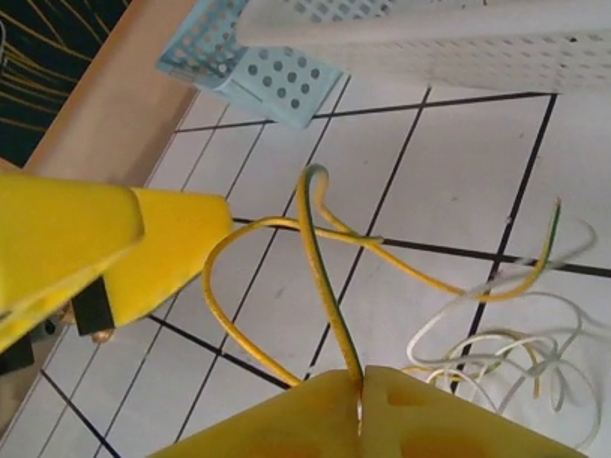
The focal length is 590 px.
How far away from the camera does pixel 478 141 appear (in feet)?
1.110

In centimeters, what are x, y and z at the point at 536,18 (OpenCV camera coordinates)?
(8.0, -7.2, 19.4)

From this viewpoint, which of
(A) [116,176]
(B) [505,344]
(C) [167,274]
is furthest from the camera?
(A) [116,176]

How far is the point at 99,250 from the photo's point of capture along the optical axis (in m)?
0.147

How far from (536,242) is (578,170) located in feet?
0.135

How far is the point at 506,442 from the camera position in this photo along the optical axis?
0.222ft

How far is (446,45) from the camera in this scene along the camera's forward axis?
27.6 centimetres

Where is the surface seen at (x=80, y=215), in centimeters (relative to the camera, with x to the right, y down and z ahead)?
(-5.4, -0.3, 14.6)

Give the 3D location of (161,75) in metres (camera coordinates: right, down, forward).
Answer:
(-0.189, -0.202, 0.781)

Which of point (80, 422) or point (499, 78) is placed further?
point (80, 422)

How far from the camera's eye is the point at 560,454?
0.065 metres

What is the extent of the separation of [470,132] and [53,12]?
1.867 feet

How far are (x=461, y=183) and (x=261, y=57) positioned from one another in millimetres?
198

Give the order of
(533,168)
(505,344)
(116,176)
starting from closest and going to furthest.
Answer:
(505,344) < (533,168) < (116,176)

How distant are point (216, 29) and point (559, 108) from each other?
41.7 centimetres

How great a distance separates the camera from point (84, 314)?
23.7cm

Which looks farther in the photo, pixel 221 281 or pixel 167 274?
pixel 221 281

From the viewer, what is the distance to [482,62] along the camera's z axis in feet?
0.938

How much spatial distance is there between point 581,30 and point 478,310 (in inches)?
5.80

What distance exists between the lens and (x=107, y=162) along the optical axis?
2.476ft

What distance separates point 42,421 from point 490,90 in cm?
51.3

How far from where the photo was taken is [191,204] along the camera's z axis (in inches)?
8.96
